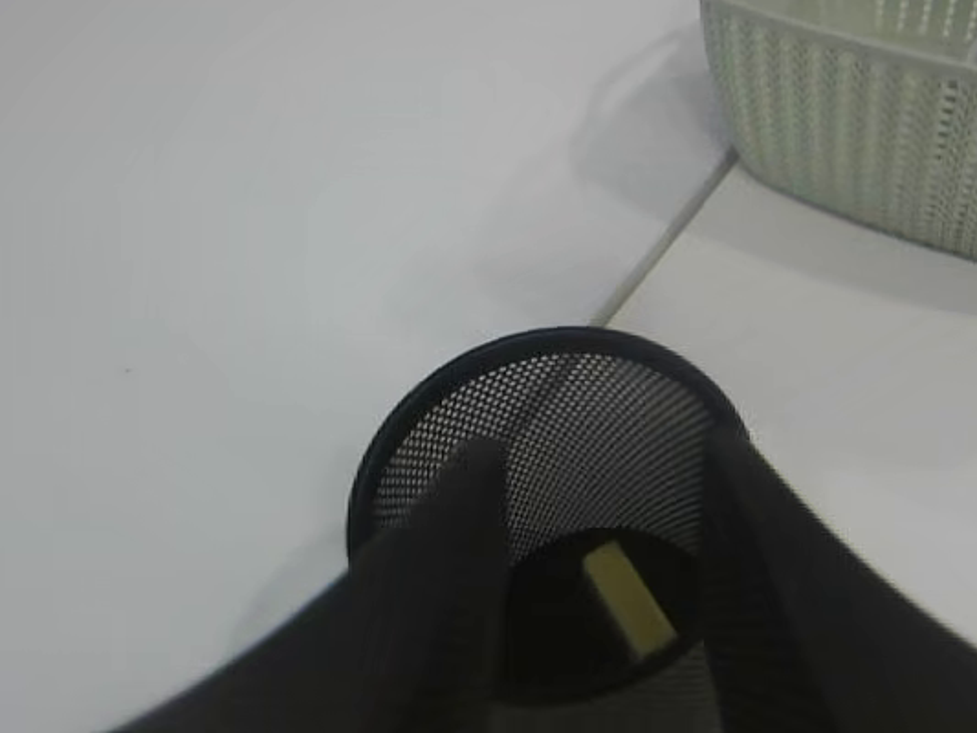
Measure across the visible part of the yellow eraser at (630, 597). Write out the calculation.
Physical span ≈ 1.2 cm
Edge pixels: (610, 609), (648, 588)
Span in the image = √((648 − 610)² + (609 − 588)²) = 43 px
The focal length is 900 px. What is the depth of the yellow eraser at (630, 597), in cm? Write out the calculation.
Depth = focal length × physical span ÷ span in the image = 900 × 1.2 ÷ 43 = 25.1 cm
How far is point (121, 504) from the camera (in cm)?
31.3
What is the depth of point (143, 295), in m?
0.385
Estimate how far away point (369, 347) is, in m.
0.350
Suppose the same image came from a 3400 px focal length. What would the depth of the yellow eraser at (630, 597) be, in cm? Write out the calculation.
Depth = focal length × physical span ÷ span in the image = 3400 × 1.2 ÷ 43 = 94.9 cm
